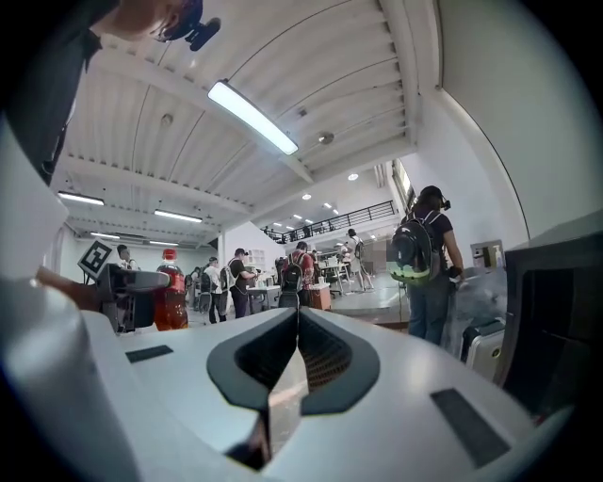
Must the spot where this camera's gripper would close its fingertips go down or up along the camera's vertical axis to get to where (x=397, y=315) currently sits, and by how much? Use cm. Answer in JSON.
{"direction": "down", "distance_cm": 105.1}

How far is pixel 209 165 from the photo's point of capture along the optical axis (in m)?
1.971

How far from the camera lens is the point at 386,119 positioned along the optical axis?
147.5 centimetres

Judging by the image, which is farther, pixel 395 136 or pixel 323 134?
pixel 395 136

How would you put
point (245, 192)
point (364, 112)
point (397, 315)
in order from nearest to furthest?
point (364, 112), point (397, 315), point (245, 192)

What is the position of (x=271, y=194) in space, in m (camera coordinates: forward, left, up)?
(3.219, 0.690, 1.046)

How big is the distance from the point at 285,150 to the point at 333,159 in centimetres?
110.4

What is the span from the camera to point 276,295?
2886mm

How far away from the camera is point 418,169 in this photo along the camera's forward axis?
77.28 inches

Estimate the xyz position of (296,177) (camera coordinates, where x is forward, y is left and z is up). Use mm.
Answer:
(2734, 101, 1238)

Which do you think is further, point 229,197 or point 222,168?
point 229,197

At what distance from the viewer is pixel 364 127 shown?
165.5cm

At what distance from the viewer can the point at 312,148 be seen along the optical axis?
2.025 m

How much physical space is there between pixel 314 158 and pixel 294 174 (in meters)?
0.532

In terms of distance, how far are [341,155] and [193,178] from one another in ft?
8.893

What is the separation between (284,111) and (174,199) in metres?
3.052

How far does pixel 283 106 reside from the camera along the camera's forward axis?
1.296 m

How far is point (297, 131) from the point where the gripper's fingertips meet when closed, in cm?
219.0

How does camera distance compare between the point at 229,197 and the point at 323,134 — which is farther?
the point at 229,197

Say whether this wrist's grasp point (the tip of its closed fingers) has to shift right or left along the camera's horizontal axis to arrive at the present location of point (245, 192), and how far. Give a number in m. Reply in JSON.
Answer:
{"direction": "left", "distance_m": 1.232}

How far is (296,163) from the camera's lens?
85.61 inches

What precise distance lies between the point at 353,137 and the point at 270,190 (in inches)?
77.41

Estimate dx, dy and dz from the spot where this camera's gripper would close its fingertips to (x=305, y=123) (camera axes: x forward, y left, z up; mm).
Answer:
(1466, -64, 1562)

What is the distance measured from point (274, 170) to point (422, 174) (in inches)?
103.07

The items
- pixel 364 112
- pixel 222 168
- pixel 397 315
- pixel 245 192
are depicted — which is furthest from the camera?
pixel 245 192

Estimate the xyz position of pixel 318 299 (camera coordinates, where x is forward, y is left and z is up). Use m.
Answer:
(2.084, -0.269, -0.932)

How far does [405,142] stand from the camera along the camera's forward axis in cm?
173.4
